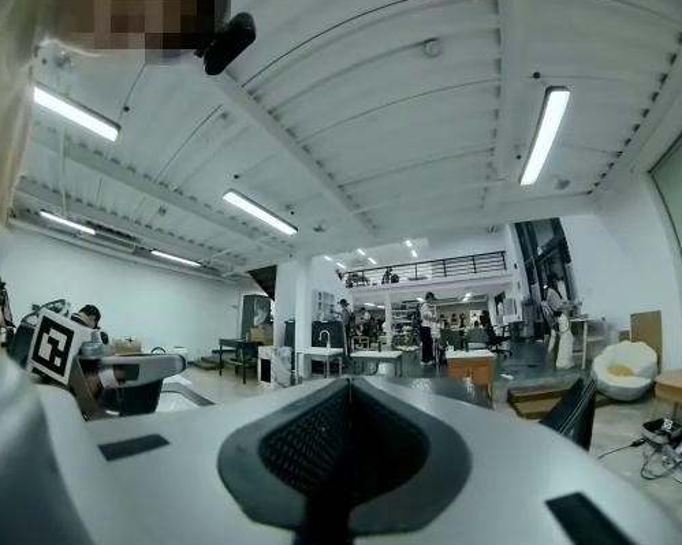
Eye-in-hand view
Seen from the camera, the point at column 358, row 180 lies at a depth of 238.2 centimeters.
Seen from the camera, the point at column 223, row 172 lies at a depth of 202.5 centimeters.
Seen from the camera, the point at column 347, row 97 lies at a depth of 138.3 centimeters.
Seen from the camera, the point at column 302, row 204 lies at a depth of 268.3 centimeters.
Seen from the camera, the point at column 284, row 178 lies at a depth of 219.7 centimeters.
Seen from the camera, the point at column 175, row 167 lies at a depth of 182.1 centimeters.
